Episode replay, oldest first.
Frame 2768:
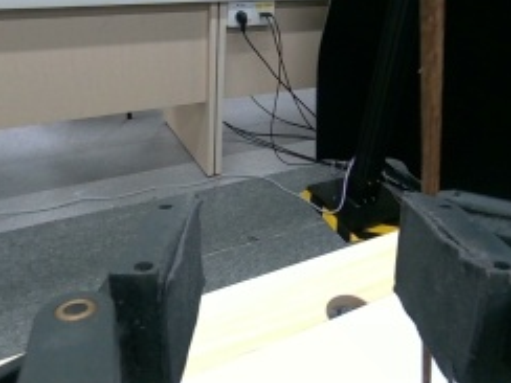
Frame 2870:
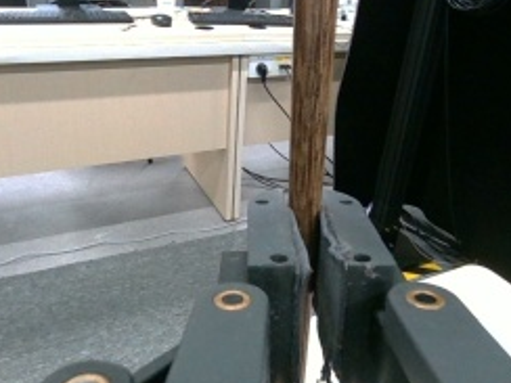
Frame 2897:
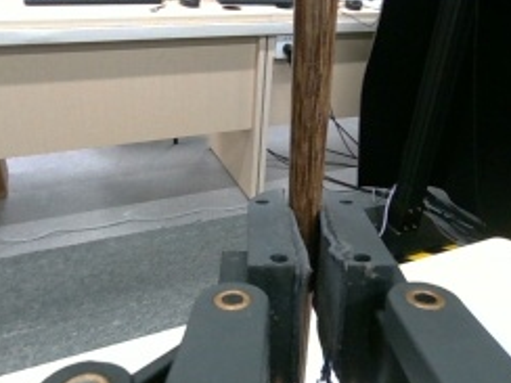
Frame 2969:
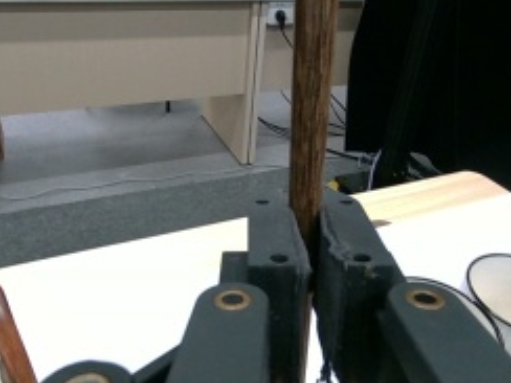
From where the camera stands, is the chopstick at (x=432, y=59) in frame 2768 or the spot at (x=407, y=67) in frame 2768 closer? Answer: The chopstick at (x=432, y=59) in frame 2768
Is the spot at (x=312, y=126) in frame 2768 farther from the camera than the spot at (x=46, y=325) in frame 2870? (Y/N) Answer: Y
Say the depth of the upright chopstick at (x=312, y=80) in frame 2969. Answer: 0.09 m
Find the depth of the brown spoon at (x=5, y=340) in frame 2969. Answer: 0.26 m
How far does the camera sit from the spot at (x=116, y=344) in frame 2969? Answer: 0.38 m
